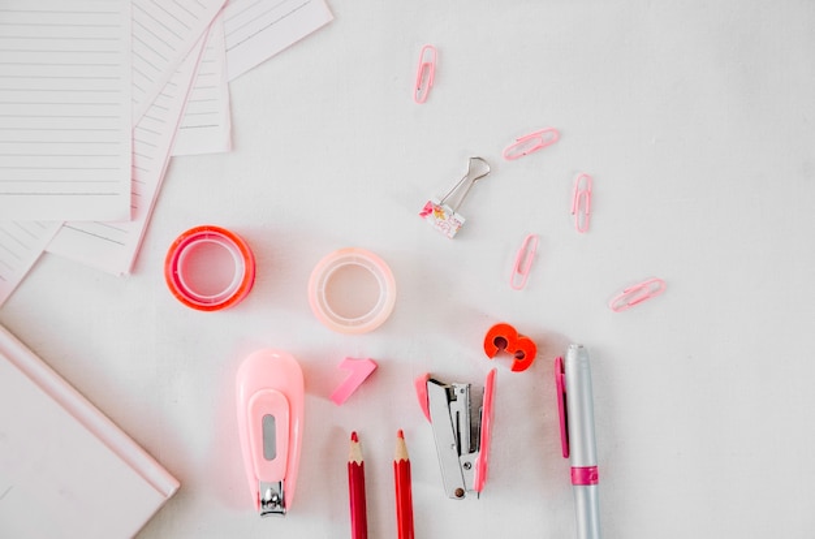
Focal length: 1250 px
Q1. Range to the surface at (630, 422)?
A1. It's roughly 557 millimetres from the lens.

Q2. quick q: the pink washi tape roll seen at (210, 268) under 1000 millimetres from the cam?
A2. yes

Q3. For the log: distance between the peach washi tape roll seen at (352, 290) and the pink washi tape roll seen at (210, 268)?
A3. The distance is about 63 millimetres.

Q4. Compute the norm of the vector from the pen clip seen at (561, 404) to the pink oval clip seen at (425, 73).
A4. Looks like 159 millimetres.

